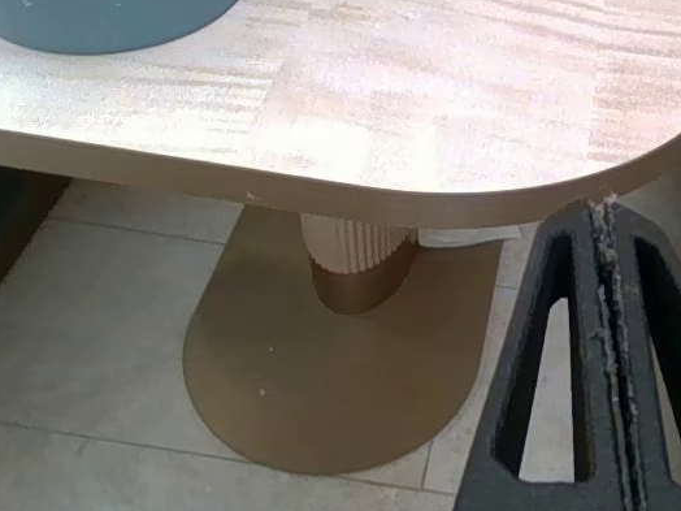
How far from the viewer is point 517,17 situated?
367 mm

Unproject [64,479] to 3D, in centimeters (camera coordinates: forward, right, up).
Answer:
(104.8, -31.1, -25.9)

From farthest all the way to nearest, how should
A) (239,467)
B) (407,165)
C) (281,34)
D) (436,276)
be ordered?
1. (436,276)
2. (239,467)
3. (281,34)
4. (407,165)

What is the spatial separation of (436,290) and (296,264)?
20.6cm

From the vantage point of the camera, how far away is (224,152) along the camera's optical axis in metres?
0.328

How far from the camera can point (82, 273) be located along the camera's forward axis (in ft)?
4.087

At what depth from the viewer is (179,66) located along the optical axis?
0.362 metres

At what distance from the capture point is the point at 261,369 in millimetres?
1140

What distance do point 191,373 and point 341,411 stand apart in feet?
0.671

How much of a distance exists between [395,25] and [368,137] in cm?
7.1

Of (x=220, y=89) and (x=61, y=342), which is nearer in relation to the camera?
(x=220, y=89)

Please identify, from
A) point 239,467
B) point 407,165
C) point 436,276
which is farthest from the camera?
point 436,276

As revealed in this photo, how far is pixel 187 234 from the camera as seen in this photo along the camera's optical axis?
127.6 centimetres

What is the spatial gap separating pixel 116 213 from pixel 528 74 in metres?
1.050

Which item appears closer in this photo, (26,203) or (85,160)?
(85,160)

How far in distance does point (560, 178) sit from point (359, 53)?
4.21 inches

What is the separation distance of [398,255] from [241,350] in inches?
9.56

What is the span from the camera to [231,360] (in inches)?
45.40

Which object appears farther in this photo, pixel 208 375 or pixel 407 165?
pixel 208 375

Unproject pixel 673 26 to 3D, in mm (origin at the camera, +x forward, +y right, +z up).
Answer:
(353, 147, 102)

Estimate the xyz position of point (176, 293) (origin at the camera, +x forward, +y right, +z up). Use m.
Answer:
(1.207, -0.216, -0.051)

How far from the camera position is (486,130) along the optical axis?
0.323 m

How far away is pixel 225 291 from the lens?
48.40 inches
